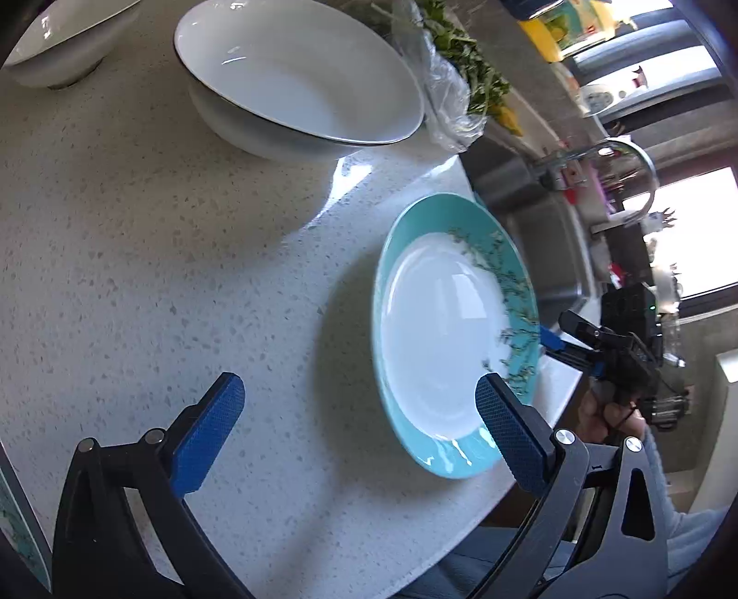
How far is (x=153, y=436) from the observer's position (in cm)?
6.0

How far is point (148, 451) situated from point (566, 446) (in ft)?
0.374

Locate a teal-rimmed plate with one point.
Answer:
(442, 332)

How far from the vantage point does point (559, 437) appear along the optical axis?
0.061 meters

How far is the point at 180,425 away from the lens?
0.222 ft

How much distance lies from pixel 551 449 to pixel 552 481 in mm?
14

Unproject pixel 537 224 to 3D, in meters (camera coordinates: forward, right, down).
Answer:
(0.826, 0.605, -0.261)

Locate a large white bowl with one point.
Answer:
[300, 83]

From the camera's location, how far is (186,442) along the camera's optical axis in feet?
0.204

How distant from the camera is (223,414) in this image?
0.297 feet

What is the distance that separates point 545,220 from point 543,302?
0.287m

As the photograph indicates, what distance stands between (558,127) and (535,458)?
0.865 metres

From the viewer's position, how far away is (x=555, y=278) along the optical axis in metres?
0.815

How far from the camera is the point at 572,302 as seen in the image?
763mm

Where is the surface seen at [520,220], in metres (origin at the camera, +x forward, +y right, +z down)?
(0.878, 0.563, -0.281)

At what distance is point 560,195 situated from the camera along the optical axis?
2.394 ft
